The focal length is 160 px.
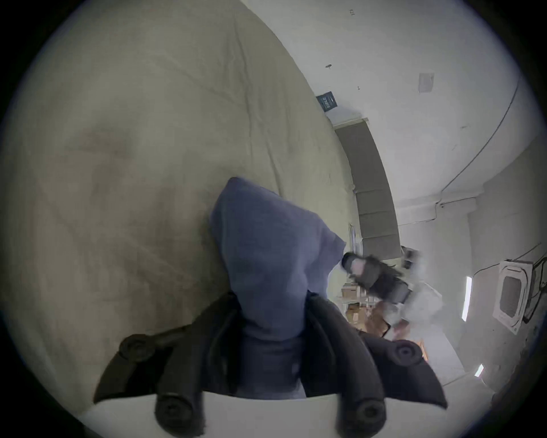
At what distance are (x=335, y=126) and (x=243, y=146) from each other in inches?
57.43

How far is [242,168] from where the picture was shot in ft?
0.403

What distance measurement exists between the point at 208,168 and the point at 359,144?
1.354m

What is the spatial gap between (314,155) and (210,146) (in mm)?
292

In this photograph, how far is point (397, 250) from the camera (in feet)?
2.854

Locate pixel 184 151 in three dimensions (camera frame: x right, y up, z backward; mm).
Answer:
(-52, 40, -79)

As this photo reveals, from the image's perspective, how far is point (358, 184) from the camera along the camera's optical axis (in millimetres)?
1048

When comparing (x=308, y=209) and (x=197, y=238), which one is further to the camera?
(x=308, y=209)

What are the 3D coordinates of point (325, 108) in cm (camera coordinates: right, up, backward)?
(41.9, 90.0, -106.9)

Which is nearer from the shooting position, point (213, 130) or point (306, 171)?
point (213, 130)

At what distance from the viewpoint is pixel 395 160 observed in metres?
1.770

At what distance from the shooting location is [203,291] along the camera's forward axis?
0.083 meters

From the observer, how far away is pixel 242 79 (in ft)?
0.445

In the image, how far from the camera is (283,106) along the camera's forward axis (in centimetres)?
23.0

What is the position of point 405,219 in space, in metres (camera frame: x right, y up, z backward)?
(4.429, 0.018, -4.269)

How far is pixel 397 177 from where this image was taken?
2220 mm

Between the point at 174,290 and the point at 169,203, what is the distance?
0.045 m

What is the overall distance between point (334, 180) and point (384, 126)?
4.449ft

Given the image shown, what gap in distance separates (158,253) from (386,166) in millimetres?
2666

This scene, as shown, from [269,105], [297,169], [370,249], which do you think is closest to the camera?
[269,105]

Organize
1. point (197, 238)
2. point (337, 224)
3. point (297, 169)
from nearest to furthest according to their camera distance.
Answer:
point (197, 238) < point (297, 169) < point (337, 224)

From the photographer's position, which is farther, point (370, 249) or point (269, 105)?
point (370, 249)

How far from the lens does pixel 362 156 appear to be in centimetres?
106.1
